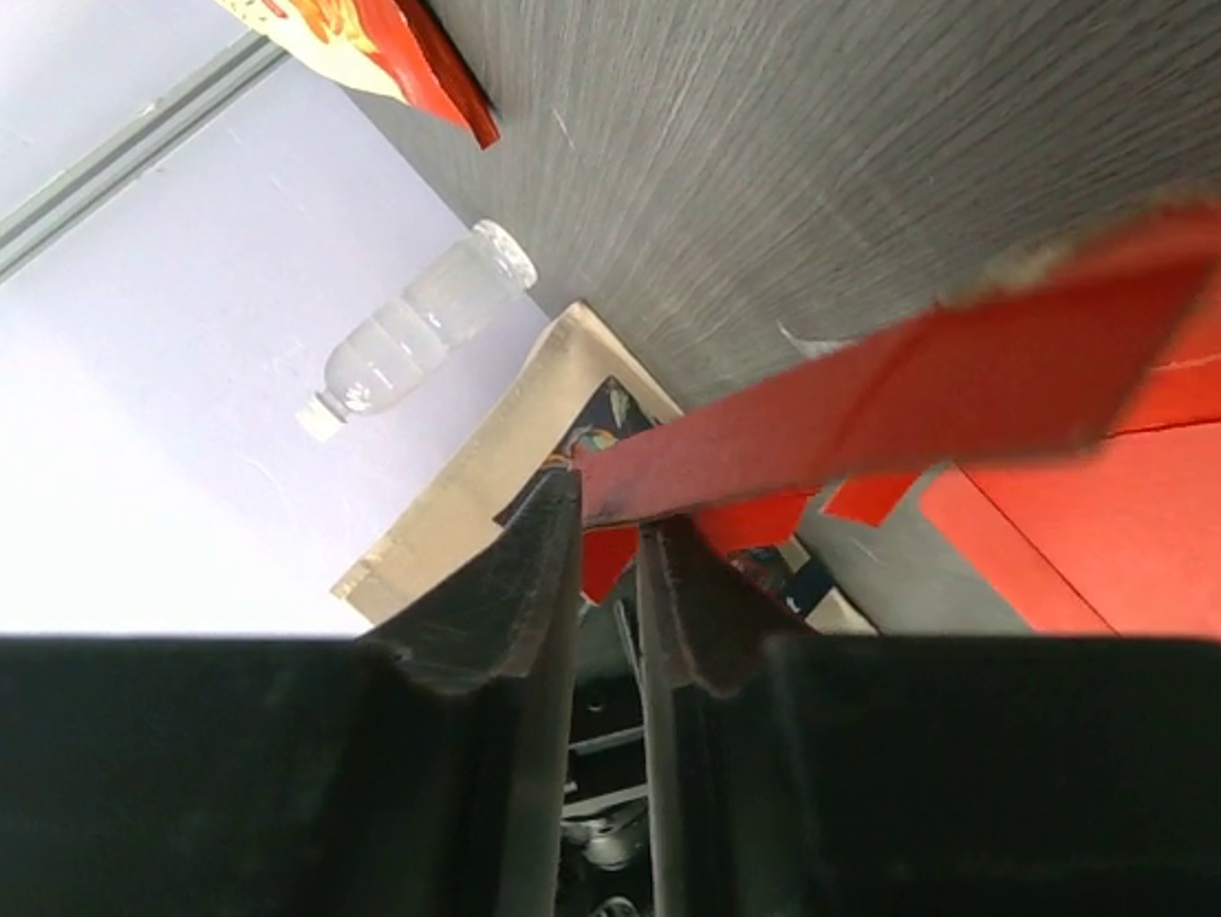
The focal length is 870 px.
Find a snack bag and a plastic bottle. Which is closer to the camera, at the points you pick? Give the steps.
Snack bag: pixel (336, 18), depth ≈ 46.6 cm
Plastic bottle: pixel (481, 272), depth ≈ 65.1 cm
Compare the depths: 46.6 < 65.1
Closer: snack bag
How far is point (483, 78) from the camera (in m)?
0.41
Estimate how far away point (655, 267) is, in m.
0.42
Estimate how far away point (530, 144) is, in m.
0.43
